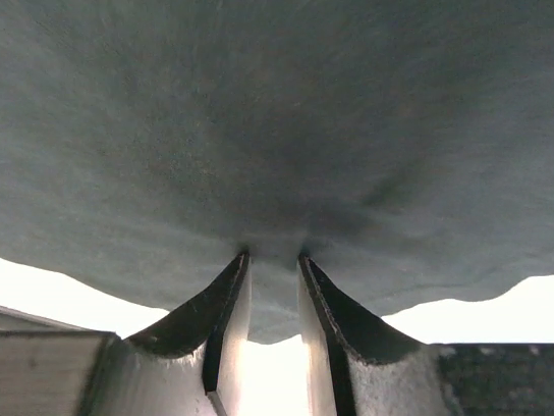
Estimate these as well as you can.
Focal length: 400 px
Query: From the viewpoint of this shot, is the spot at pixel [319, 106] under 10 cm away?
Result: yes
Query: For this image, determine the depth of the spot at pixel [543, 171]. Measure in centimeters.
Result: 9.5
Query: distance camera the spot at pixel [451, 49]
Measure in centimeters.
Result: 7.1
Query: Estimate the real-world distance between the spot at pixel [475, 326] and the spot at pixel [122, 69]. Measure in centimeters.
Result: 19.3
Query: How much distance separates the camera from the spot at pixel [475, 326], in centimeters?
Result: 19.6
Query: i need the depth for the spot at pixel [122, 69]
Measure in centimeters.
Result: 8.2
